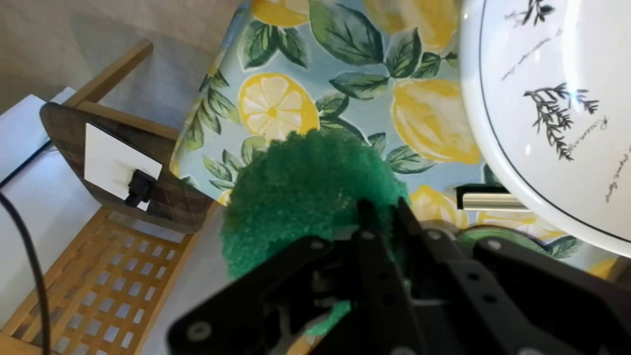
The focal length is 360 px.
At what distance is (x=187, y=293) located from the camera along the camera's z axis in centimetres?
128.8

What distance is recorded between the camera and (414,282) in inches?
5.18

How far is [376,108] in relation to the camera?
28.6cm

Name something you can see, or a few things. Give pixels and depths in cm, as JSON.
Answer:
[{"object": "chair", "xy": [119, 257], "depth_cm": 116.0}, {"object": "white sheet", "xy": [111, 162], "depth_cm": 100.4}, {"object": "green sponge", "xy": [296, 187], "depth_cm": 15.2}]

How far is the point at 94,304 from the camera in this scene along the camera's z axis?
1.07 m

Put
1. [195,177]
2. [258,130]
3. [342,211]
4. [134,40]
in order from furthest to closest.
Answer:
1. [134,40]
2. [195,177]
3. [258,130]
4. [342,211]

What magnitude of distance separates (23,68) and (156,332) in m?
1.28

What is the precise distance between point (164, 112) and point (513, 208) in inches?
58.29

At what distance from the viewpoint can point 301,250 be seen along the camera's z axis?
0.12 metres

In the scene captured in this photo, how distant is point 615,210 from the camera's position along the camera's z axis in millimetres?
227

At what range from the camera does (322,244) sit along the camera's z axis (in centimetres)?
11.9

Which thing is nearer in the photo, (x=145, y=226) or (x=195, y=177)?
(x=195, y=177)

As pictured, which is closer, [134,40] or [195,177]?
[195,177]

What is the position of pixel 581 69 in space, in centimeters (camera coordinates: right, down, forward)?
(15.1, -6.2, 20.6)

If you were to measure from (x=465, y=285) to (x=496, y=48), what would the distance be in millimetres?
134

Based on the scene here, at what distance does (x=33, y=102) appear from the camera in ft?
4.73

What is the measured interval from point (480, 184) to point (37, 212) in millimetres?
1423

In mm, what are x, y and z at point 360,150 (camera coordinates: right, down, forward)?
(20, -13, 167)
